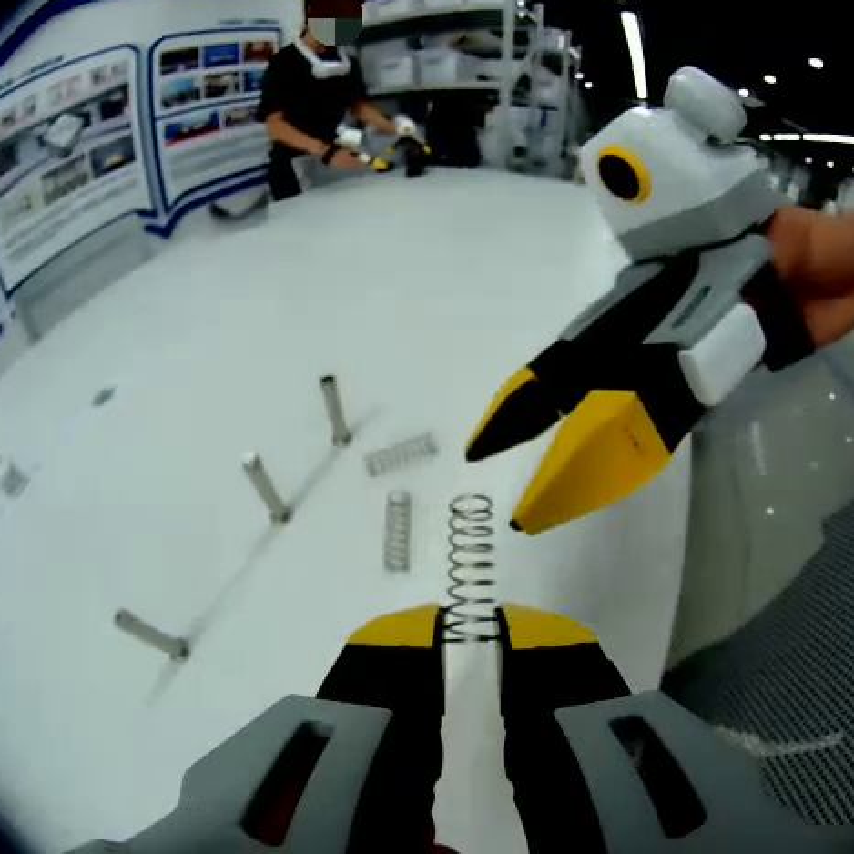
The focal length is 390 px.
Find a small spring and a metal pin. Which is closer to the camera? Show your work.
Small spring: pixel (399, 454), depth ≈ 26.8 cm
Metal pin: pixel (254, 467), depth ≈ 19.5 cm
Depths: 19.5 < 26.8
Answer: metal pin
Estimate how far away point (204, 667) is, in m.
0.156
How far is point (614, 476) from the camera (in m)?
0.092
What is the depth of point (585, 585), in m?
0.208
